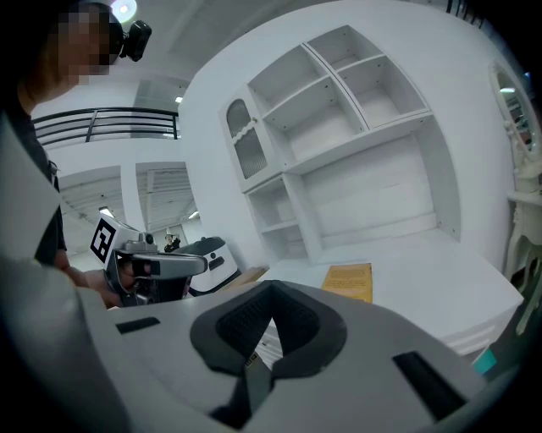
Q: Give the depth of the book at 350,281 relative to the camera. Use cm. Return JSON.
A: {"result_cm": 36}
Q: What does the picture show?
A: A wrist-view camera looks over a white desk with shelves above it and a flat yellow-brown item on top, while a person at the left holds a gripper device.
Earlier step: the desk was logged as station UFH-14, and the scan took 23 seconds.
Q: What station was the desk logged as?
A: Station UFH-14
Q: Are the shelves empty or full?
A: Empty
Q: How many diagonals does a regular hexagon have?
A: A regular hexagon has nine diagonals.
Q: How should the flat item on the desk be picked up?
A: Grip it gently by an edge
